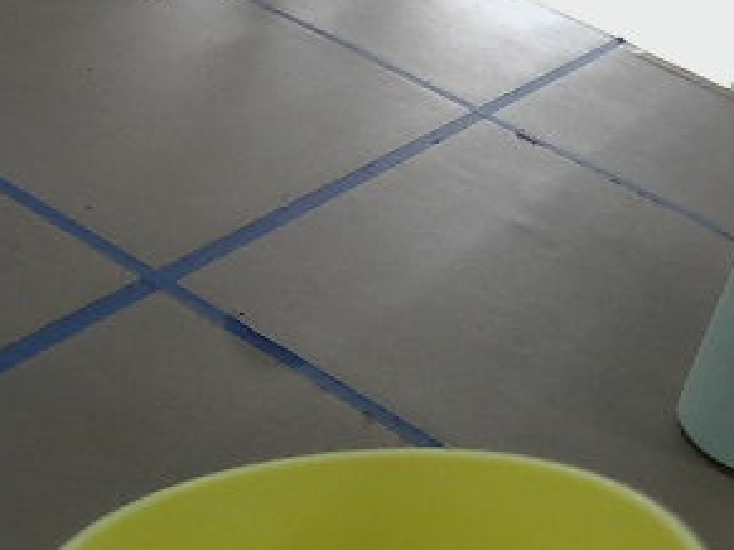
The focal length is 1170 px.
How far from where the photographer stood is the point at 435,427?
47.9 centimetres

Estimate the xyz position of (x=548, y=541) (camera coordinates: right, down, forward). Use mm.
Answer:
(23, 34, 151)

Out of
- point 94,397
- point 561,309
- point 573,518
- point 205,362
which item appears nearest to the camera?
point 573,518

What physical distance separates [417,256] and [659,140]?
1.258 ft

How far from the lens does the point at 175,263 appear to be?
520mm

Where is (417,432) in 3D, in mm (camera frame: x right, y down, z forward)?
(20, 63, 471)

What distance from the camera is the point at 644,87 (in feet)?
3.40

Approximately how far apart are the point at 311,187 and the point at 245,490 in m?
0.49

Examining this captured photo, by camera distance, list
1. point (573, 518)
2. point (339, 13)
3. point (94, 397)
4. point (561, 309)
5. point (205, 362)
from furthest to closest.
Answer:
point (339, 13), point (561, 309), point (205, 362), point (94, 397), point (573, 518)

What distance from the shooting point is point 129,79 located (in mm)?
680

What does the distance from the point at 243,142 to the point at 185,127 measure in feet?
0.11

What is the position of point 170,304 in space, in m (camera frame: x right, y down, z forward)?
(-0.083, 0.012, 0.489)

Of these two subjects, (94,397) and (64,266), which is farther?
(64,266)

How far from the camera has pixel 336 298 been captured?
0.54 metres

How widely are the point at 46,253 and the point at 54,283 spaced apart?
24 mm

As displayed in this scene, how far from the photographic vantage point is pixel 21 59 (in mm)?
653

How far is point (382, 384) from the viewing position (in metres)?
0.49

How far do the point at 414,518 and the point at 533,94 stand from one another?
789 millimetres

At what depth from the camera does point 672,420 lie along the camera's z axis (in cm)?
55.0

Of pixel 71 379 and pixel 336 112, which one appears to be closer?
pixel 71 379

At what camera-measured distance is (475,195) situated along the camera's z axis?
0.71 metres

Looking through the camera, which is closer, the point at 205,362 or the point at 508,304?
the point at 205,362

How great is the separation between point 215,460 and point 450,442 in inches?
4.13
